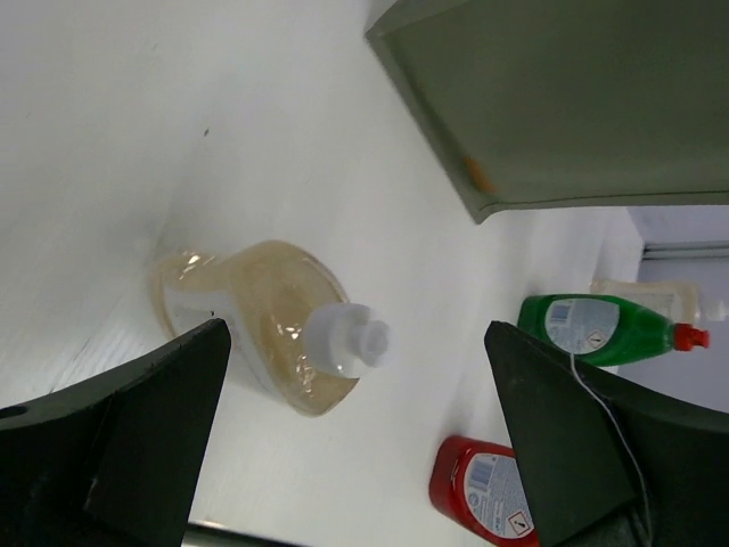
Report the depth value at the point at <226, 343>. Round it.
Its depth is about 15 centimetres.
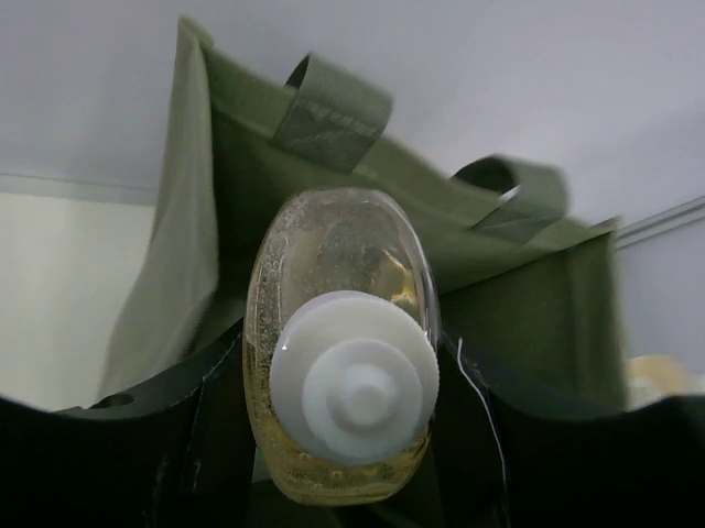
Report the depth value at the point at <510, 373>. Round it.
Its depth is about 9 centimetres.
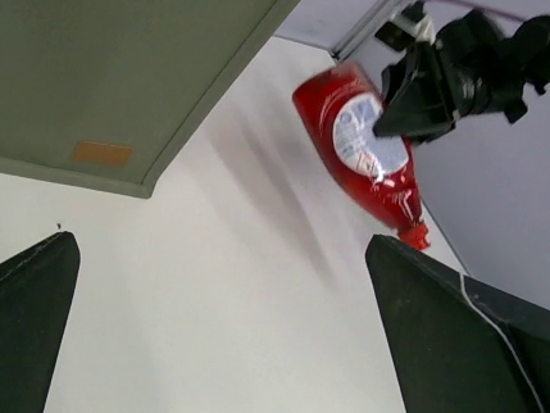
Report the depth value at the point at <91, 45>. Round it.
Its depth is about 34 centimetres.
